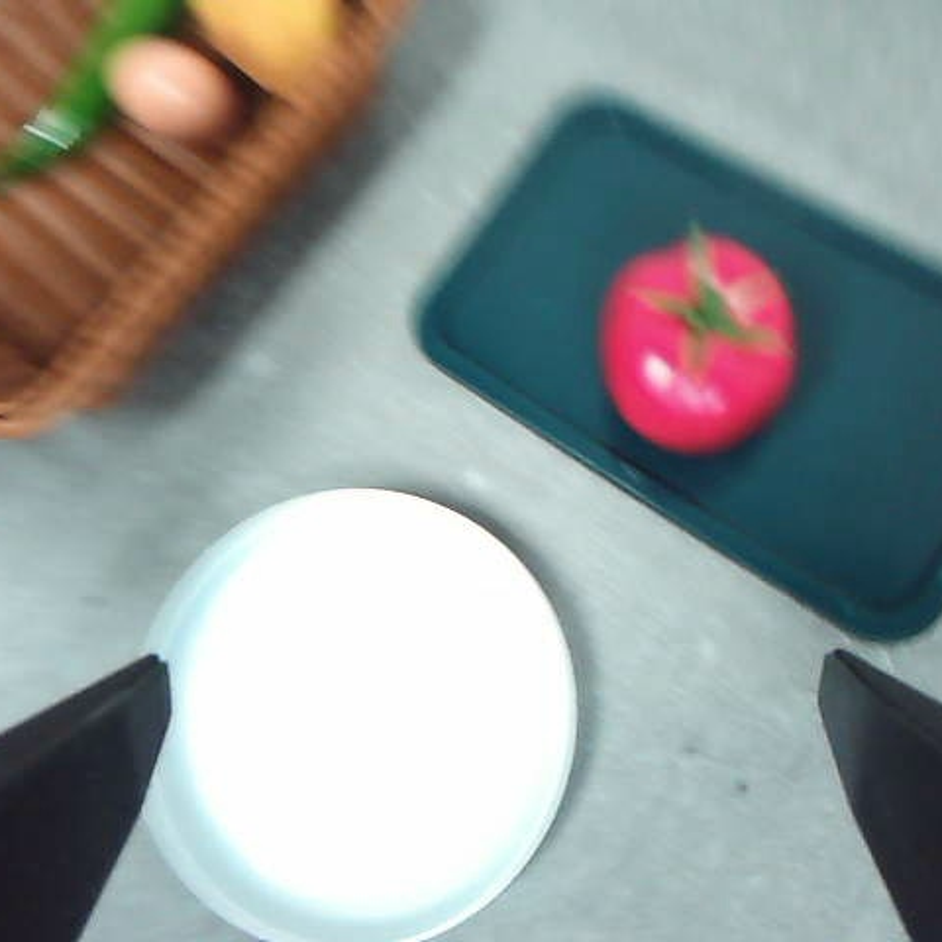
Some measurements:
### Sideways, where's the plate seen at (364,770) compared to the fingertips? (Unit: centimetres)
left: 5.6

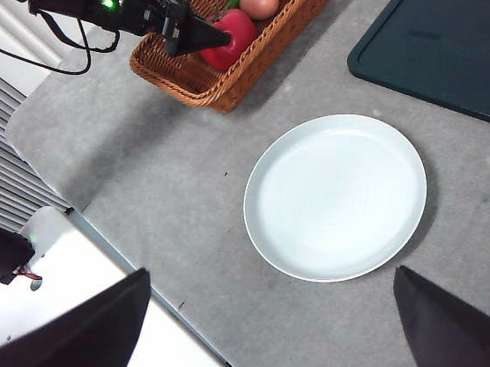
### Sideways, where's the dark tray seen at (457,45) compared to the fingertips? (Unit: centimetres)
right: 20.4

